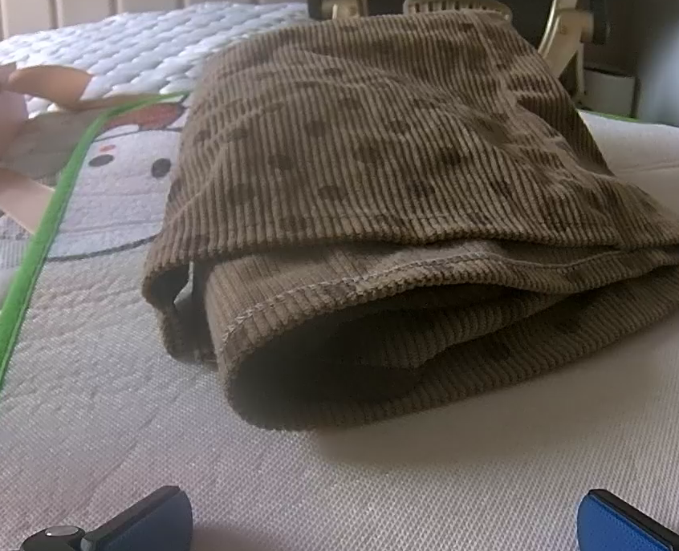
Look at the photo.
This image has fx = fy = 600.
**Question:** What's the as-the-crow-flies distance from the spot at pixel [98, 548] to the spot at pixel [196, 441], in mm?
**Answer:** ~91mm.

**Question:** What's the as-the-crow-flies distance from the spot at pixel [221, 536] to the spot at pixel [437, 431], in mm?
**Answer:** ~73mm.

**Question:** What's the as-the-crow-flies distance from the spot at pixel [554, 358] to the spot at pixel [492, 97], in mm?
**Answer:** ~141mm.

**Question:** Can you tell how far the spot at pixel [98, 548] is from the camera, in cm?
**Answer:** ~9.2cm.

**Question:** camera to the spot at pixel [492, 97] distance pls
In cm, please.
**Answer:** ~27.8cm.

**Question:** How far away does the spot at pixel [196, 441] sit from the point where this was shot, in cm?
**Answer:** ~18.3cm.

